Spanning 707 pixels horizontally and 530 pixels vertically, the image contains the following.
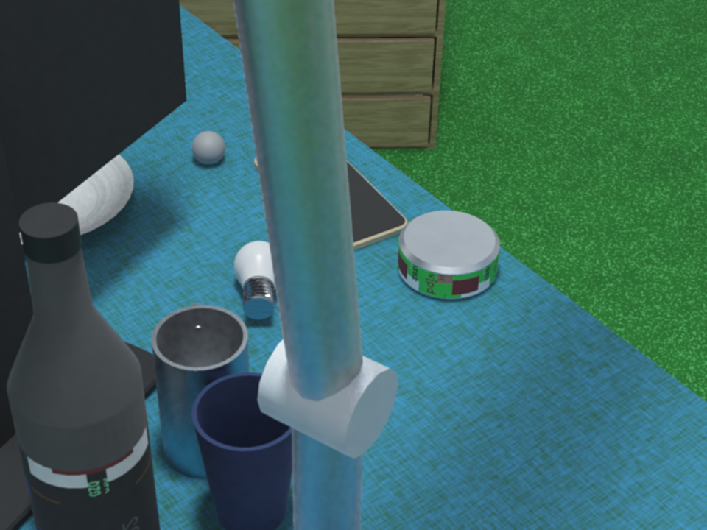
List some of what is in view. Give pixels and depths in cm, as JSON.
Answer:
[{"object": "cup", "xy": [243, 472], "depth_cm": 84.1}, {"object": "bottle", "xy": [77, 394], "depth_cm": 71.4}]

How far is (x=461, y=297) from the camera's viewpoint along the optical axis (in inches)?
42.69

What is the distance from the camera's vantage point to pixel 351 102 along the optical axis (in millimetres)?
2460

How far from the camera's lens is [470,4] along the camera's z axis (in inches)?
118.10

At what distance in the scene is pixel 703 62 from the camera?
9.255 ft

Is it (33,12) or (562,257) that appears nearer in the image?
(33,12)

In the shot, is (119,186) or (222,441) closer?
(222,441)

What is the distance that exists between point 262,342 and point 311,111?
0.51 meters

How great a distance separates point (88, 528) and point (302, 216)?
0.925ft

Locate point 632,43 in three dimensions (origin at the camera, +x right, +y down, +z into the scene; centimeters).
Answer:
(61.5, -48.9, 287.9)

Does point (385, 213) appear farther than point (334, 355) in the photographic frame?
Yes

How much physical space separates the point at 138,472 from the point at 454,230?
0.42 m

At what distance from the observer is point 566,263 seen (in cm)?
228.3

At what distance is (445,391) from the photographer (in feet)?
3.31

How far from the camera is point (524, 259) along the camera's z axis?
229.1 centimetres

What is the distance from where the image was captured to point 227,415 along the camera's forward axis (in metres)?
0.89

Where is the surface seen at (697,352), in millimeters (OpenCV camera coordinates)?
(556, 141, 2116)

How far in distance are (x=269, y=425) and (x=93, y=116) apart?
26.1 centimetres
